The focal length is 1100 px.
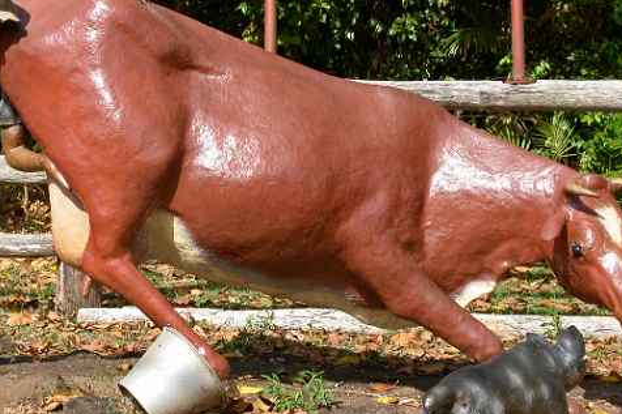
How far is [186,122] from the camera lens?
4600mm

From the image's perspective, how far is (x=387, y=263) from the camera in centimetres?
468

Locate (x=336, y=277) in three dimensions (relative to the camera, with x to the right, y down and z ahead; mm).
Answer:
(111, 309, 4816)

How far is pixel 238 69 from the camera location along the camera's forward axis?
188 inches

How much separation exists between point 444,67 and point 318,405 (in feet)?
20.6

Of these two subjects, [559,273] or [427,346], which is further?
[427,346]

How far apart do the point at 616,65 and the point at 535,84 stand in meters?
3.94

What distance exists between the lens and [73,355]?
569cm

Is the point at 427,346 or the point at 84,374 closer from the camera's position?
the point at 84,374

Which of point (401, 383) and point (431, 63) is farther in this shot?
point (431, 63)

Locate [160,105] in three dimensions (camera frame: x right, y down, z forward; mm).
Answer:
(-625, -422, 4513)

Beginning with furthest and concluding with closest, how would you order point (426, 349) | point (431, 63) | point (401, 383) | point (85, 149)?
point (431, 63)
point (426, 349)
point (401, 383)
point (85, 149)

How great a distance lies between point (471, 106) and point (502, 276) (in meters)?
2.14

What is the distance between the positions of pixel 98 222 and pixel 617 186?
2.21 metres

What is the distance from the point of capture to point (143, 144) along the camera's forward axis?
4445 millimetres

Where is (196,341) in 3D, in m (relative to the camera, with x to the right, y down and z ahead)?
(-0.47, 0.55, 4.47)

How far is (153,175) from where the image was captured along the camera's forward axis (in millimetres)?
4467

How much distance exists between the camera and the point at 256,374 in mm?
5497

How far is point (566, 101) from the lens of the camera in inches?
269

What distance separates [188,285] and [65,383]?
355cm

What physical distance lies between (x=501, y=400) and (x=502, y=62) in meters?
7.11

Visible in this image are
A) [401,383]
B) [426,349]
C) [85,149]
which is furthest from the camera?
[426,349]

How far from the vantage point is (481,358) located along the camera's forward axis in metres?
4.71
